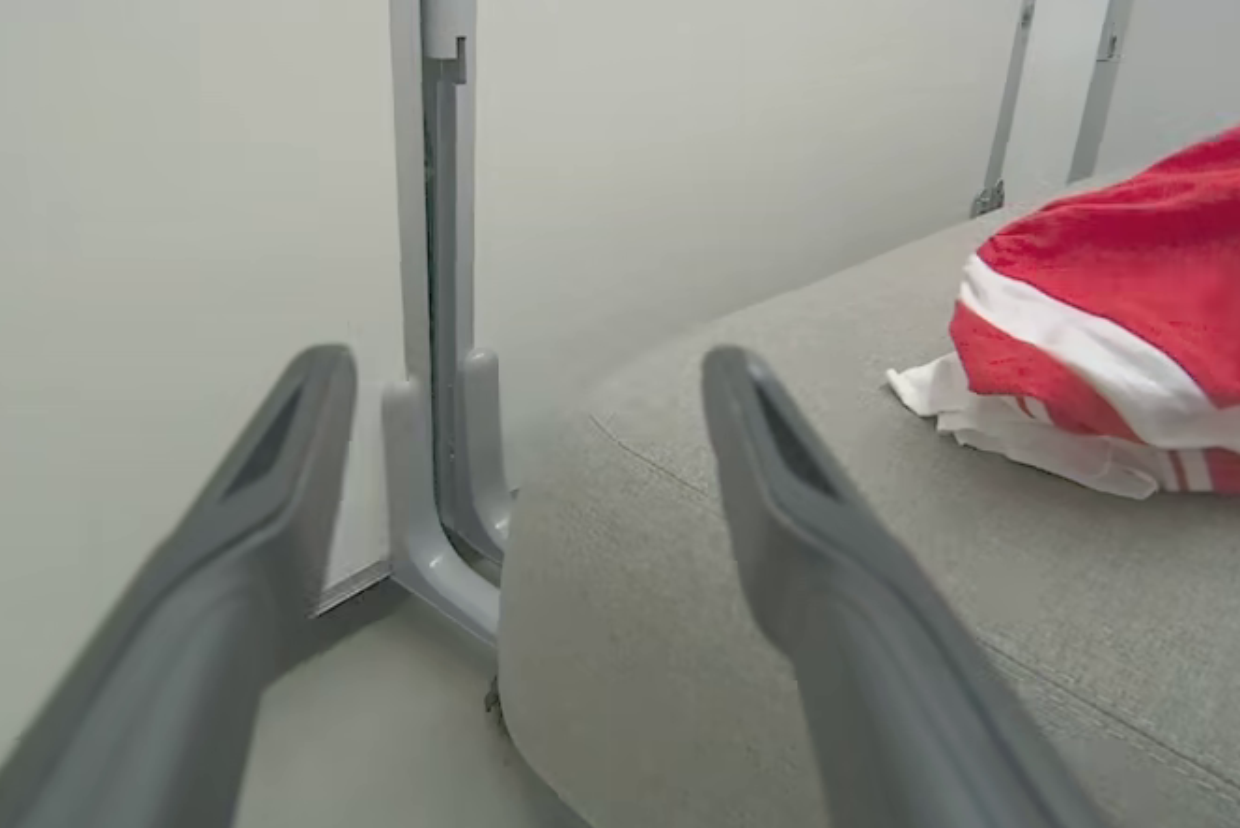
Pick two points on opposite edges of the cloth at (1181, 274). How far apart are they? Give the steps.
Physical size ≈ 14.5 cm
Edge pixels: (1152, 493), (1199, 145)
Size in the image = √((1199 − 1152)² + (493 − 145)²) = 351 px
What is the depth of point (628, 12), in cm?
79.0
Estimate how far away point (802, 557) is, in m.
0.075
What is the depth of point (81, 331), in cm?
53.9
